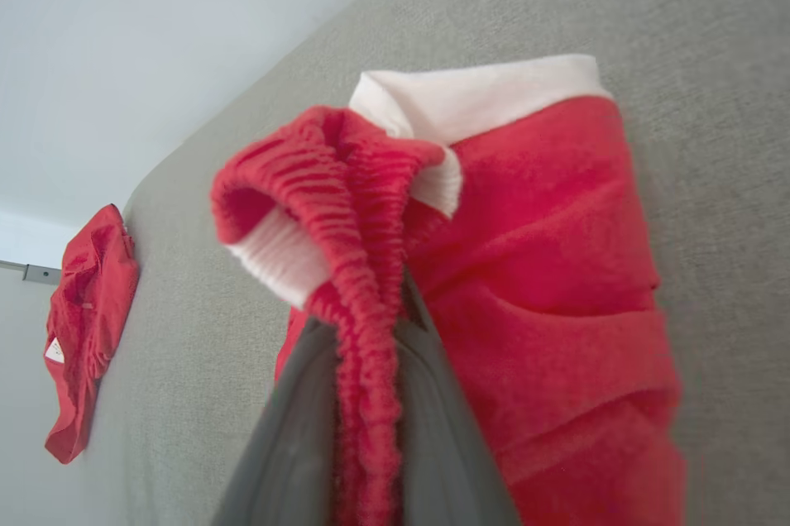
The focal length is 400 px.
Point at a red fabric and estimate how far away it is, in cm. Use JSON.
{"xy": [91, 299], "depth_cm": 49.3}
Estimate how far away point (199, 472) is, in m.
0.30
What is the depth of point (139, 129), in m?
0.69
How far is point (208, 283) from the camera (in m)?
0.33
